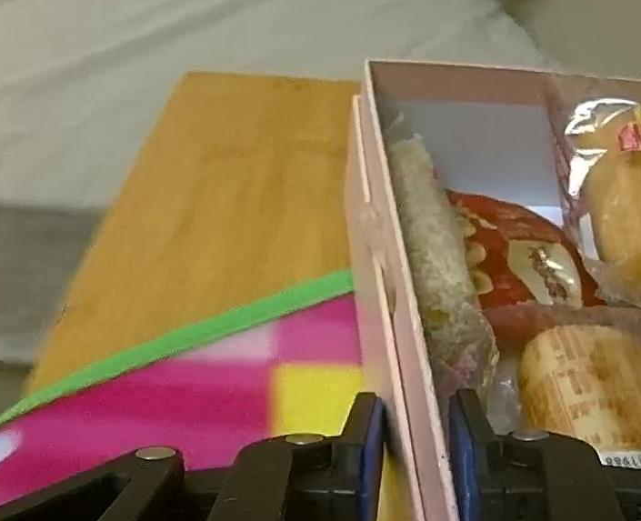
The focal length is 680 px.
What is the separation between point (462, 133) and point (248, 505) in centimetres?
19.6

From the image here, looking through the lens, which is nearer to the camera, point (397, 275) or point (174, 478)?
point (174, 478)

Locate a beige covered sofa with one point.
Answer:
(94, 6)

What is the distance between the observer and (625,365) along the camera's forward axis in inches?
6.51

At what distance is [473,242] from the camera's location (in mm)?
211

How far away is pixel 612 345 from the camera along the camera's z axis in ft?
0.562

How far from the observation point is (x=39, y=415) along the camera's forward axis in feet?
0.640

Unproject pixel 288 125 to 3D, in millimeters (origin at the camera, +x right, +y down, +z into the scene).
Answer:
(-17, -70, 351)

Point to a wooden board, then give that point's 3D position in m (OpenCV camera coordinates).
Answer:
(221, 206), at (-0.044, -0.023, 0.295)

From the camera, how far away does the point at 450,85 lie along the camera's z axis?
24.0cm

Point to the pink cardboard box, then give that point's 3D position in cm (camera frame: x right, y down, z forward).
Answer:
(403, 297), at (1.8, 0.8, 14.9)

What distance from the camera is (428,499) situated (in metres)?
0.117

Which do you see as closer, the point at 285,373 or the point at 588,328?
the point at 588,328

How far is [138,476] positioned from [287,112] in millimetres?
298

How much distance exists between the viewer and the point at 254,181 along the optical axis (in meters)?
0.310

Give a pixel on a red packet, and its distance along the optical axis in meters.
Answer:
(525,261), 0.206 meters

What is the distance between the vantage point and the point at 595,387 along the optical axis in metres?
0.160

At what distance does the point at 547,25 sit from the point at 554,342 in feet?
1.693

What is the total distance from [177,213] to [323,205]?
0.209 ft

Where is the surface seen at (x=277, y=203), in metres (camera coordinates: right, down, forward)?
(-0.019, -0.025, 0.298)

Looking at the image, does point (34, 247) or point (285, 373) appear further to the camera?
point (34, 247)

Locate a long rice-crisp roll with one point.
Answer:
(439, 252)
